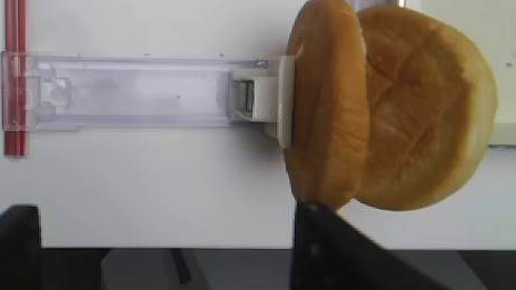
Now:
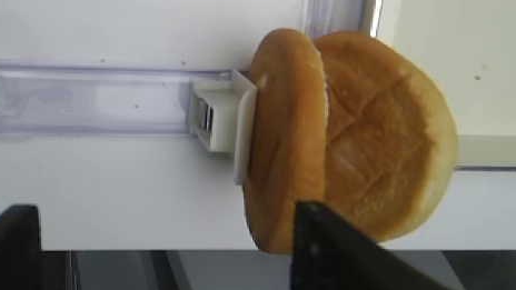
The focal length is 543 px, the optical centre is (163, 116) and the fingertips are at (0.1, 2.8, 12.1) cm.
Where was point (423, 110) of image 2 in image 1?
[457, 56]
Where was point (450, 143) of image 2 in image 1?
[488, 85]
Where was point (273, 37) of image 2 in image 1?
[306, 5]
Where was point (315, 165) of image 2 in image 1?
[357, 94]
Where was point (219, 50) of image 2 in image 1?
[254, 44]
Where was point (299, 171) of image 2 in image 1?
[342, 101]
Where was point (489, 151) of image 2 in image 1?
out of view
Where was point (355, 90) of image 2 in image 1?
[389, 53]
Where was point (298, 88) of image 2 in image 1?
[334, 31]
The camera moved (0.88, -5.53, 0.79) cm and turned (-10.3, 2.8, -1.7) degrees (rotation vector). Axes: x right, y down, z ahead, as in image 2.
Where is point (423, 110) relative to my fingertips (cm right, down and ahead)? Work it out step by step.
Same point in image 1: (457, 56)
Lens distortion: small
Without the rotation = (457, 56) rotated by (10.3, -2.8, 1.7) degrees = (436, -34)
Disparity in y = -34 − 110 = -144 px
Pixels from centre = -34 − 116 = -150 px
Depth = (focal length × move down − pixels from centre × move ahead) ÷ disparity = (543 × (-5.53) − (-150) × 0.79) ÷ (-144) = (-3002.79 − (-118.5)) ÷ (-144) = -2884.29 ÷ (-144) = 20.0 cm
Right of the camera = (x − centre x) × depth ÷ focal length = (423 − 163) × 20.0 ÷ 543 = 9.6 cm
Down from the camera = (y − centre y) × depth ÷ focal length = (110 − 116) × 20.0 ÷ 543 = -0.2 cm
Offset = (right, down, depth) − fingertips = (9.6, -0.2, 20.0) − (0.1, 2.8, 12.1) = (9.5, -3.0, 7.9) cm
Is that point where the fingertips would close? no
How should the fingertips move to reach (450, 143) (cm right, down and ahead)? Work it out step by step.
Same point in image 1: (488, 85)
Lens distortion: small
Without the rotation = (488, 85) rotated by (10.3, -2.8, 1.7) degrees = (463, -3)
Disparity in y = -3 − 143 = -146 px
Pixels from centre = -3 − 116 = -119 px
Depth = (focal length × move down − pixels from centre × move ahead) ÷ disparity = (543 × (-5.53) − (-119) × 0.79) ÷ (-146) = (-3002.79 − (-94.01)) ÷ (-146) = -2908.78 ÷ (-146) = 19.9 cm
Right of the camera = (x − centre x) × depth ÷ focal length = (450 − 163) × 19.9 ÷ 543 = 10.5 cm
Down from the camera = (y − centre y) × depth ÷ focal length = (143 − 116) × 19.9 ÷ 543 = 1.0 cm
Offset = (right, down, depth) − fingertips = (10.5, 1.0, 19.9) − (0.1, 2.8, 12.1) = (10.4, -1.8, 7.8) cm
Is that point where the fingertips would close? no
